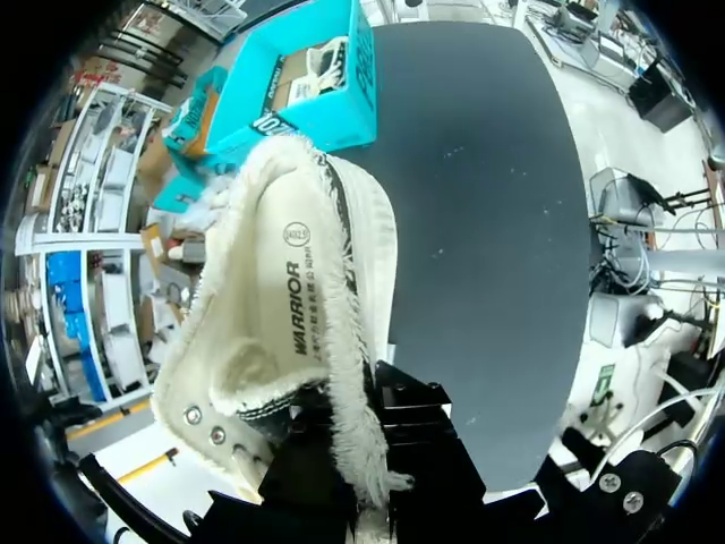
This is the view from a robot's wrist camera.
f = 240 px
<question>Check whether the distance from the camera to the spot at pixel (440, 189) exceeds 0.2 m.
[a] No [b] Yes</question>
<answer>b</answer>
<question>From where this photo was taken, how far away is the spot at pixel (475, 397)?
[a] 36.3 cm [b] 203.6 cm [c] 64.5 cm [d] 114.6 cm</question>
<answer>a</answer>
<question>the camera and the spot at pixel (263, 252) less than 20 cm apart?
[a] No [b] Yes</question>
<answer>b</answer>
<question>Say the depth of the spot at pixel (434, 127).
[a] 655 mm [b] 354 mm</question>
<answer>b</answer>
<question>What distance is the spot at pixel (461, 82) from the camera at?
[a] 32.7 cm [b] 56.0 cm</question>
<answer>a</answer>
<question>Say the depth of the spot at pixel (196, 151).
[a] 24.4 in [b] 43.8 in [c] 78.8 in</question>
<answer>b</answer>
